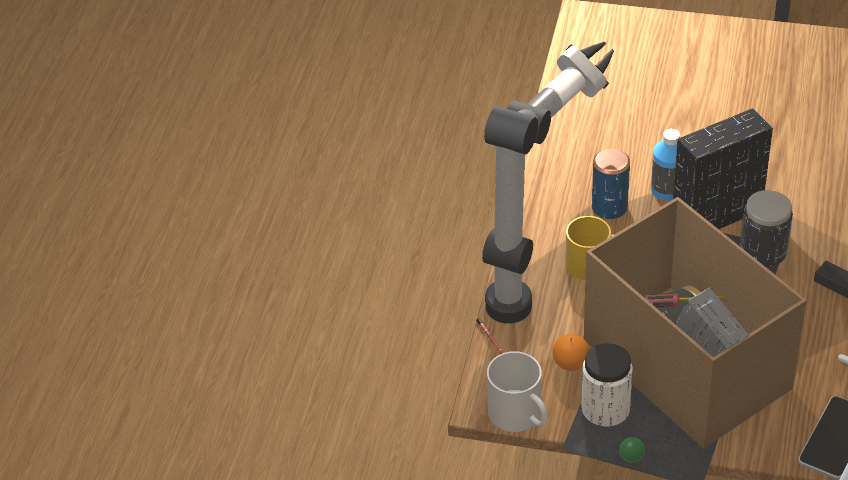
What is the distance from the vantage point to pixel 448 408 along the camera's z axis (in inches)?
162.41

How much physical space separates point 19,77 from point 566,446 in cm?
255.4

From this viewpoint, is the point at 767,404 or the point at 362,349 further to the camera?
the point at 362,349

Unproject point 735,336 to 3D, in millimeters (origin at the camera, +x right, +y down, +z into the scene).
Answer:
(482, 149, 2823)

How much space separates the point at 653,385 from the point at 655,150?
507mm

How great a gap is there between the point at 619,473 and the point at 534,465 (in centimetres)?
18.6

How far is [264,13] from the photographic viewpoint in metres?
5.144

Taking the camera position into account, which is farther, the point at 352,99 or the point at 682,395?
the point at 352,99

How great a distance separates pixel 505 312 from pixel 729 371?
45.0 cm

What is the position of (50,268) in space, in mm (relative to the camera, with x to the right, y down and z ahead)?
(-919, 70, 4486)

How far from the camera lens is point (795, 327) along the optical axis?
2905mm

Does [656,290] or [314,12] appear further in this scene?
[314,12]

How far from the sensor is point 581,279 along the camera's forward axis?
322.5 centimetres

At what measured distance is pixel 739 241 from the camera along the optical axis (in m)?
3.272

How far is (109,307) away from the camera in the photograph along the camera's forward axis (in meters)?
4.387

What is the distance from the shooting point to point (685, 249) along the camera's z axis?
10.154 feet

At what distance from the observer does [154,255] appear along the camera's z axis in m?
4.501
